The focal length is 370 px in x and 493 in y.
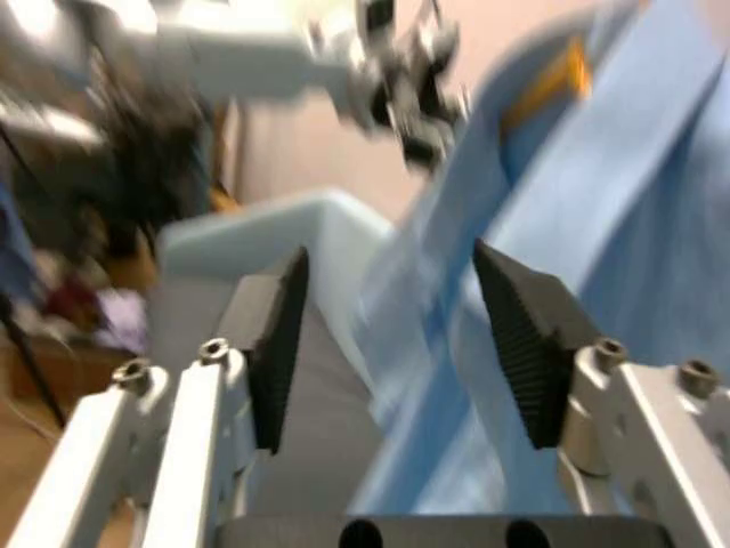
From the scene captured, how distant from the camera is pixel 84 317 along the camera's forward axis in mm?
1394

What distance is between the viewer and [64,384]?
1.276 meters

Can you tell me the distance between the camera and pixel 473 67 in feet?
3.187

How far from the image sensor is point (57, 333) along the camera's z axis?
1314 mm

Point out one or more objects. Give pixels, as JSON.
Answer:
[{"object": "shirt", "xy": [605, 206]}]

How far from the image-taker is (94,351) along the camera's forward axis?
1.301 metres
